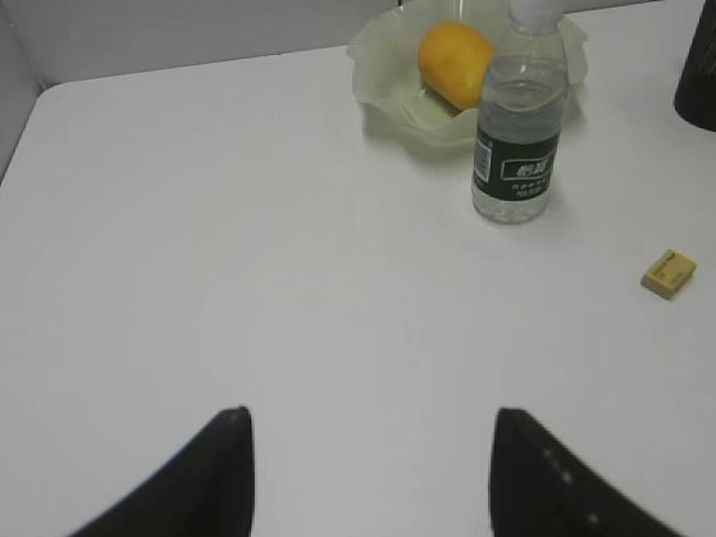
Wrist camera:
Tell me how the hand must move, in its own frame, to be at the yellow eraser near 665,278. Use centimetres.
Go 20.3 cm to the right, 7.3 cm down and 30.1 cm forward.
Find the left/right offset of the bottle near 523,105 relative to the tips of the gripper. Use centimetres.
Approximately 10.4 cm to the right.
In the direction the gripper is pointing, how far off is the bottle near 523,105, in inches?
13.0 in in the pointing direction.
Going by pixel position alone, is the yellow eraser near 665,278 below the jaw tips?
No.
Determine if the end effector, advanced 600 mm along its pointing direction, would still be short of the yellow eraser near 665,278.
no
